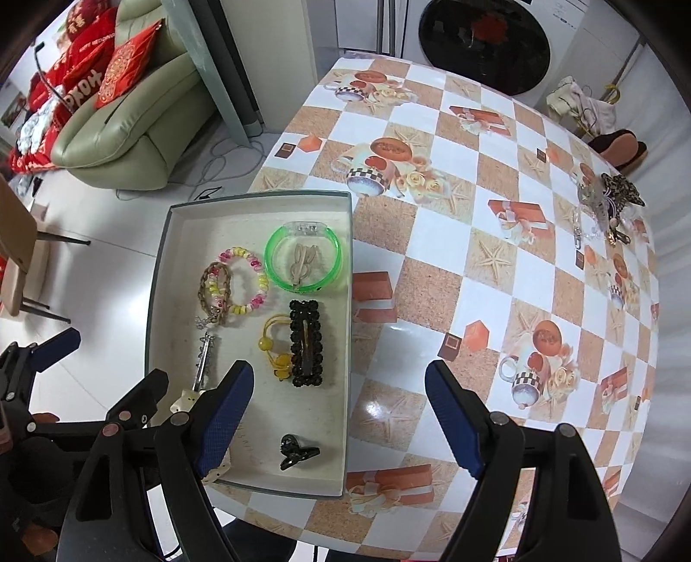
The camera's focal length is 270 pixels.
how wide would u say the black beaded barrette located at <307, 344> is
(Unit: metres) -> 0.029
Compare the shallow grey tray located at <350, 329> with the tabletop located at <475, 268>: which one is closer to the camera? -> shallow grey tray
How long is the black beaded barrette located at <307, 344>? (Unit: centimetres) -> 8.2
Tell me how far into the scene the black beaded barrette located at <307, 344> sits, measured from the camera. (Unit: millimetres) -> 242
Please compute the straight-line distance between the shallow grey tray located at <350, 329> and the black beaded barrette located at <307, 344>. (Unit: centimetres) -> 4.6
